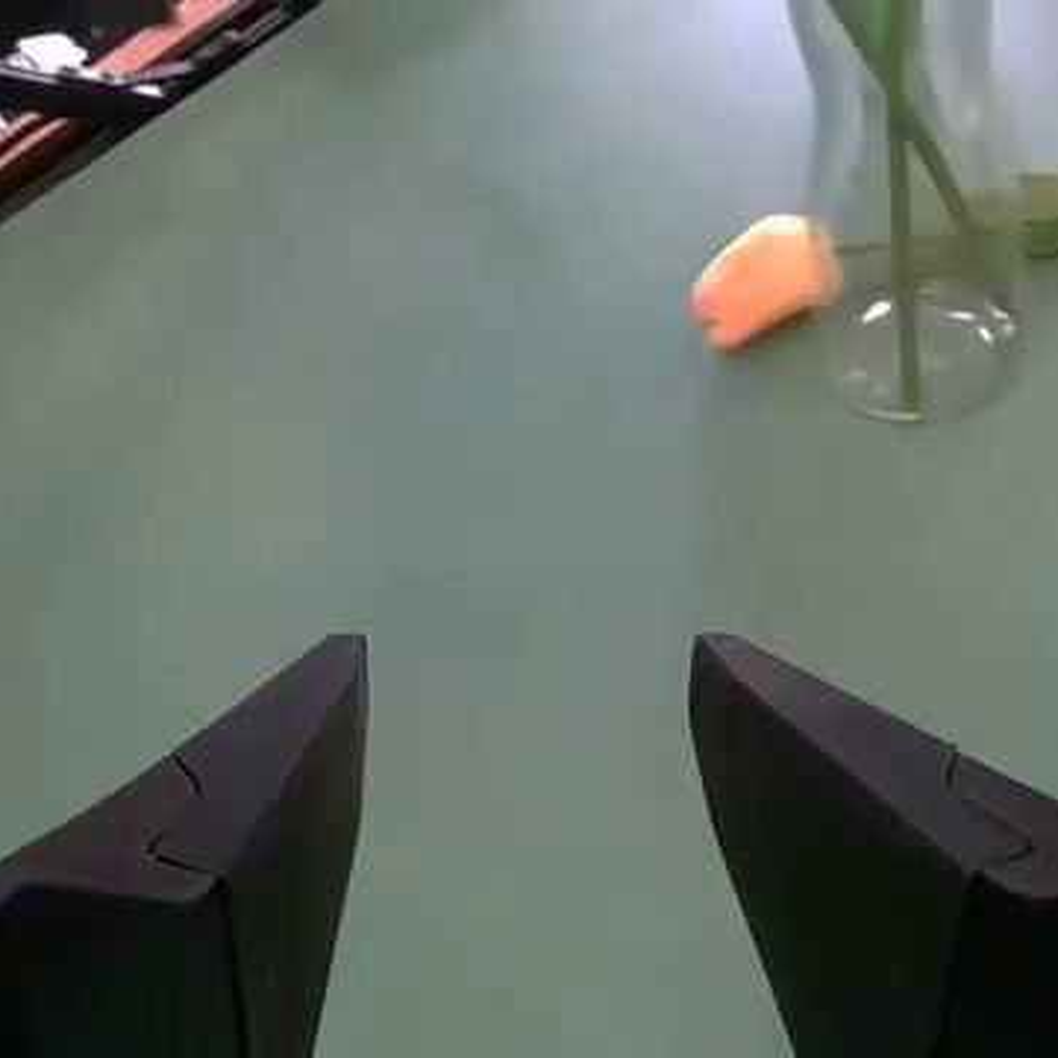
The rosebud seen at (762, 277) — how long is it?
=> ~1.8 inches
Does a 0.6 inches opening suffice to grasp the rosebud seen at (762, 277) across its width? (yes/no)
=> no
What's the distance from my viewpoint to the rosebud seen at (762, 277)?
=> ~11.7 inches
